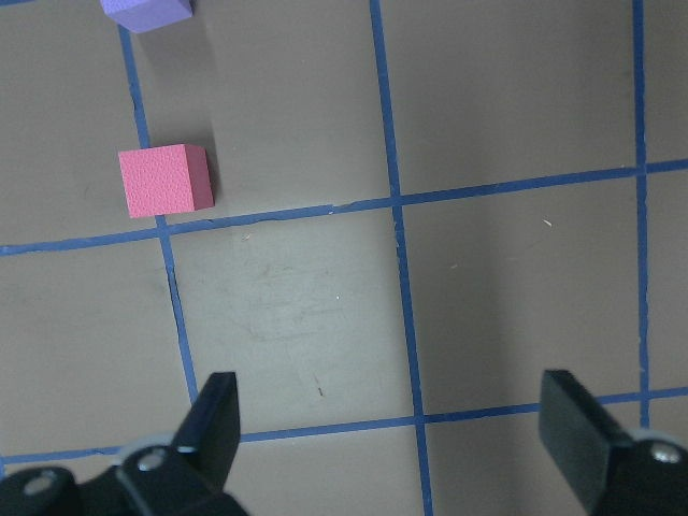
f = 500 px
Q: To make the centring error on the pinkish-red block at (166, 180) worse, should the camera be rotated right or left? Answer in JSON.
A: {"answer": "right"}
Q: If this image were rotated 180 degrees, which side of the pinkish-red block at (166, 180) would the gripper be on, left or right? Answer in JSON.
A: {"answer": "left"}
Q: Which half of the photo would a careless crop have to discard to lose the purple block at (161, 16), right or left? Answer in JSON.
A: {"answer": "left"}
